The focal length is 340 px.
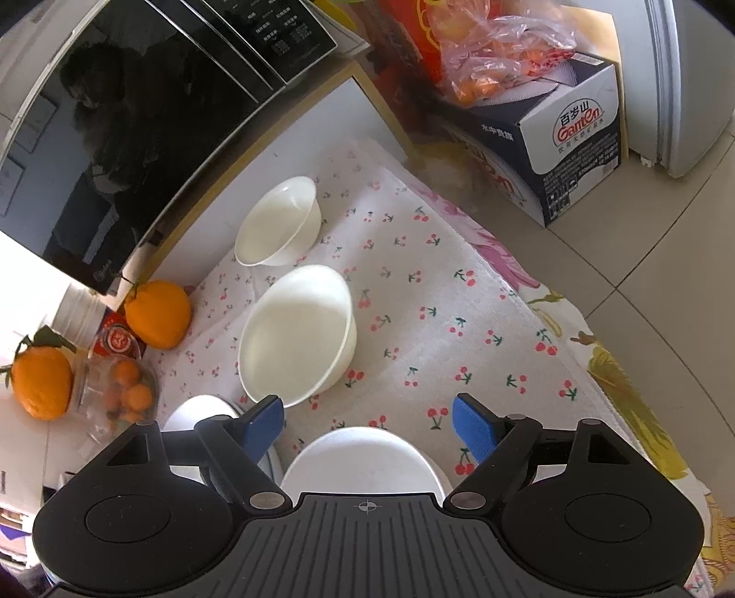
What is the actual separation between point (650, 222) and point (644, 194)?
6.8 cm

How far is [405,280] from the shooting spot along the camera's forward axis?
0.867 ft

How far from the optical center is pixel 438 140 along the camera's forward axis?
62.1 centimetres

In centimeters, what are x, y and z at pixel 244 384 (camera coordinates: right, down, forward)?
(-9.5, 5.1, 25.1)

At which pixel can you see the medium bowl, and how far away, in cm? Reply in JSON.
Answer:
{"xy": [299, 335], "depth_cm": 29.3}

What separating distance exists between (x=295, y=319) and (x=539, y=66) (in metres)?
0.481

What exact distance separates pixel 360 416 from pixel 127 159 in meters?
0.362

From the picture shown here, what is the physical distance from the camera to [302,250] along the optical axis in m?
0.330

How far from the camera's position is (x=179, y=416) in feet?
0.927

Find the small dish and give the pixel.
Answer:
(367, 460)

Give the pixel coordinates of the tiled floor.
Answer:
(665, 275)

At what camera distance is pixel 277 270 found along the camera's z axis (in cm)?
36.4

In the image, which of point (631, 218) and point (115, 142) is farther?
point (631, 218)

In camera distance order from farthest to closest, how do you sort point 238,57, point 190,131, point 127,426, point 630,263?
point 630,263 > point 127,426 > point 190,131 > point 238,57

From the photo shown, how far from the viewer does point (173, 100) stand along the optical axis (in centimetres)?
26.9

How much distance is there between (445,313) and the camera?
0.762 feet

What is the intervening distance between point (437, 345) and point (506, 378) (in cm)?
5.4

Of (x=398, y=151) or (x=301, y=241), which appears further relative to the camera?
(x=398, y=151)

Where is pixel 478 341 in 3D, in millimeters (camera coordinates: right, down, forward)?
(71, 15, 211)

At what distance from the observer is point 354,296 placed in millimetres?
290
